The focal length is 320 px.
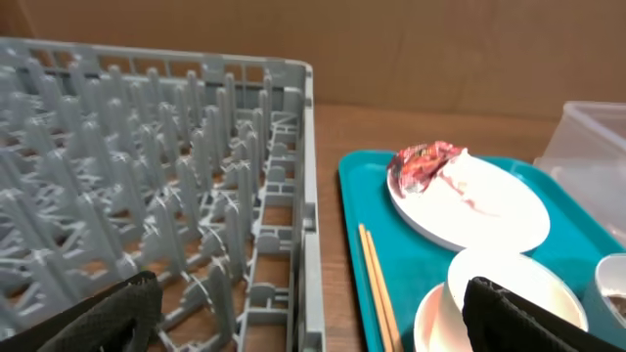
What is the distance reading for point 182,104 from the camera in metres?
0.457

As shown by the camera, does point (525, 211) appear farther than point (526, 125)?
No

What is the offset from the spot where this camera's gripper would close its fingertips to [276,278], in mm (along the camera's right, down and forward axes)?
(-33, 58, 191)

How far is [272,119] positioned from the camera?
1.615 ft

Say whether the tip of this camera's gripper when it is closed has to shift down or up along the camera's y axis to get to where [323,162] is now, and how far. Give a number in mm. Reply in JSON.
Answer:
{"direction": "up", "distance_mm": 54}

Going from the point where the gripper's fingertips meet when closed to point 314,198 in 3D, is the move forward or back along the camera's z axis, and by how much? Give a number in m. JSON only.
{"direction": "forward", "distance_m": 0.138}

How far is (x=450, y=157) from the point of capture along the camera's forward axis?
16.51 inches

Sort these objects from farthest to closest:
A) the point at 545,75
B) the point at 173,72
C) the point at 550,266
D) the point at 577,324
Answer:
the point at 545,75
the point at 173,72
the point at 550,266
the point at 577,324

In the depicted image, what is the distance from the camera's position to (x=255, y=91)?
1.628ft

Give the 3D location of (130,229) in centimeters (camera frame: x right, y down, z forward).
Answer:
(-17.7, 5.1, 30.4)

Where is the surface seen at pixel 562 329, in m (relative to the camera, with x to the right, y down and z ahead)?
(0.050, 0.031, 0.063)

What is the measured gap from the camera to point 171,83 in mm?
479

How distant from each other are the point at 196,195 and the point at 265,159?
14.7 centimetres

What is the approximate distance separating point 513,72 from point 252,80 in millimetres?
478

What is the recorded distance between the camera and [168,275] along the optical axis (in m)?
0.268

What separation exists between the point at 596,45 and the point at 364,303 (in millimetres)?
648

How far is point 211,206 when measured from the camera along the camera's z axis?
336 millimetres

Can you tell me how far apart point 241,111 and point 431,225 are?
0.326 metres

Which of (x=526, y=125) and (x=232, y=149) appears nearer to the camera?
(x=232, y=149)

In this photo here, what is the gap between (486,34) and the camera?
1.787 ft

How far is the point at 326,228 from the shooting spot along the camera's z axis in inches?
13.78

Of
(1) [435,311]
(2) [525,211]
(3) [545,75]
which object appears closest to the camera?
(1) [435,311]

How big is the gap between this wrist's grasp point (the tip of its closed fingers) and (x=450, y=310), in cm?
14.1

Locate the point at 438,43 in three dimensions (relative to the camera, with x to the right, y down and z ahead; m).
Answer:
(0.217, -0.232, 0.551)

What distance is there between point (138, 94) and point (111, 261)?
0.906 feet

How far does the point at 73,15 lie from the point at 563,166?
2.582 feet

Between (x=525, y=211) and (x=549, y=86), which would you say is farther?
(x=549, y=86)
